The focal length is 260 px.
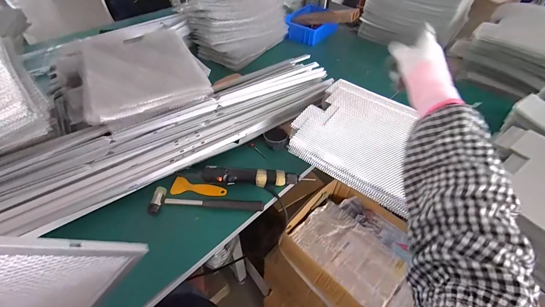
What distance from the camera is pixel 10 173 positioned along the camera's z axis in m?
0.53

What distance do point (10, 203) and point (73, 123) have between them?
0.22 m

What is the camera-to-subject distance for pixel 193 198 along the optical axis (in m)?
0.60

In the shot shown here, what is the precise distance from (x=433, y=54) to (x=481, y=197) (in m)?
0.21

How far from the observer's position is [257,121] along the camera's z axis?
0.68m

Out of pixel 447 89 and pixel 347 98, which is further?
pixel 347 98

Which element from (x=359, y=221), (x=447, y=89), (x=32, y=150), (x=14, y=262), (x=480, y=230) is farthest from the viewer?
(x=359, y=221)

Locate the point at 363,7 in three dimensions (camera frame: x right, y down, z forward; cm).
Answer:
(37.6, -60.0, 108.1)

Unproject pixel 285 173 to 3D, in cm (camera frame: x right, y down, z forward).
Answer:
(3.0, 4.8, 61.3)

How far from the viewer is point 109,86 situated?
58.6 cm

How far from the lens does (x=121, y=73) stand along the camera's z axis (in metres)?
0.60

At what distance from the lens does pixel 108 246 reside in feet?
0.86

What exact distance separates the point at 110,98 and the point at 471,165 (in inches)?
26.09

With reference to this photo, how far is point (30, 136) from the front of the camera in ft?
1.84

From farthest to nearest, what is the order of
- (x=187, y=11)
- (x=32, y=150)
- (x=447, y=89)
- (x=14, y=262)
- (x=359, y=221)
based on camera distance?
(x=187, y=11) > (x=359, y=221) > (x=32, y=150) > (x=447, y=89) > (x=14, y=262)

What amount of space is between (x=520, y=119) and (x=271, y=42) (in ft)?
2.62

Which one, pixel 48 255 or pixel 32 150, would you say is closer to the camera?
pixel 48 255

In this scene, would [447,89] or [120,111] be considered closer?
[447,89]

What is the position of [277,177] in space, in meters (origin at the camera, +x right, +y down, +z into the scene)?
(0.011, 0.056, 0.609)

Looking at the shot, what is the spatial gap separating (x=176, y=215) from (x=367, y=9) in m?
1.07

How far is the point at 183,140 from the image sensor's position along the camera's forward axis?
24.63 inches

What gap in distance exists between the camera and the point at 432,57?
0.36 meters

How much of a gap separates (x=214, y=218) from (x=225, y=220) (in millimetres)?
25
